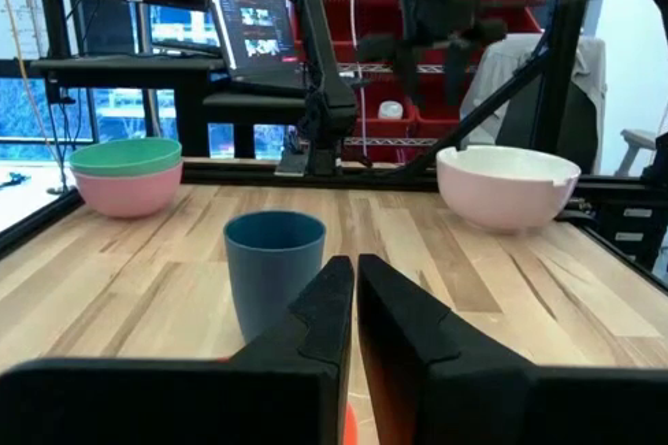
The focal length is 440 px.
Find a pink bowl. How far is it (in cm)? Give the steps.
Position in the image: (133, 196)
Endpoints: (83, 196), (177, 188)
Size in pixels = √((177 - 83)² + (196 - 188)²) = 94 px
Real size ≈ 12.3 cm
Distance from the camera = focal length · real size / size in pixels = 440 · 12.3 / 94 = 57.6 cm
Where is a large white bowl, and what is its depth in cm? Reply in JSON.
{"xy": [507, 185], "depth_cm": 53.6}
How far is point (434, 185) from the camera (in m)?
0.761
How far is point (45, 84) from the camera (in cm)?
111.4
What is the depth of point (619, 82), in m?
2.625
